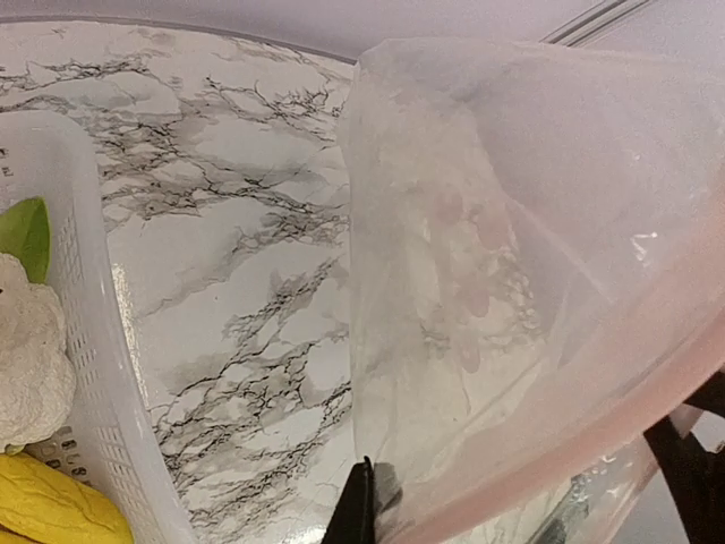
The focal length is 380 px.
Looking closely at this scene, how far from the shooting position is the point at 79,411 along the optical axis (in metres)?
0.19

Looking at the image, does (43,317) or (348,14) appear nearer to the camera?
(43,317)

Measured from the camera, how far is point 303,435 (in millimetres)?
290

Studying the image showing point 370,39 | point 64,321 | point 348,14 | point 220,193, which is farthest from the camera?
point 370,39

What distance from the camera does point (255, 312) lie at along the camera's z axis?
29.6cm

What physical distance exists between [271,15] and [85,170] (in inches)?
13.22

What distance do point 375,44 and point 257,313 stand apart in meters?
0.40

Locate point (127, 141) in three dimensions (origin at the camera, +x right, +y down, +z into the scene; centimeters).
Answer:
(-20.0, -11.4, 25.8)

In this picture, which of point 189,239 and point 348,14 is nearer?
point 189,239

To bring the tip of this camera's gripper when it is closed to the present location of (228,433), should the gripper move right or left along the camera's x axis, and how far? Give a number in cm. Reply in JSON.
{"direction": "left", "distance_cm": 10.6}

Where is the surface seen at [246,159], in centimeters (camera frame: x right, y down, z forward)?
(-11.3, -11.0, 32.6)

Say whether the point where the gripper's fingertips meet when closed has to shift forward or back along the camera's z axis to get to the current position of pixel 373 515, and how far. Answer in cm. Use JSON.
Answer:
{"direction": "back", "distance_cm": 2.5}

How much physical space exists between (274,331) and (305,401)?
0.206 feet

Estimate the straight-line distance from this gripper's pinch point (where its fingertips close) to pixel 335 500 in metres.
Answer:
0.24

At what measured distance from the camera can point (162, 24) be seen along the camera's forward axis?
0.30 meters

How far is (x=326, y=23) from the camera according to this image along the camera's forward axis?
403 millimetres

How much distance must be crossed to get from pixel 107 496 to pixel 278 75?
0.42 m

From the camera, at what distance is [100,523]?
5.73 inches

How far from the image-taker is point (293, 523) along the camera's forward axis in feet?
0.85

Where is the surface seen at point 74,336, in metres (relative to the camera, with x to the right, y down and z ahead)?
(-0.168, 0.032, 0.172)

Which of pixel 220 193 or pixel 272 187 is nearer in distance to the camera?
pixel 220 193

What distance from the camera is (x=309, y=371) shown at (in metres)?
0.31

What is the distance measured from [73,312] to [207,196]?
0.16 metres

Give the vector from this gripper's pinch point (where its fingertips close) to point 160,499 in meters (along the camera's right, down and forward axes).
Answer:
(-0.093, 0.044, 0.039)

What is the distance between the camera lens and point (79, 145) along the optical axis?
0.15 meters

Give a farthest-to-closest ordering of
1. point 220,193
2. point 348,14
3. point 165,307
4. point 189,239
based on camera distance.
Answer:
point 348,14 → point 220,193 → point 189,239 → point 165,307

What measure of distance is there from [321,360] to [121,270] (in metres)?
0.18
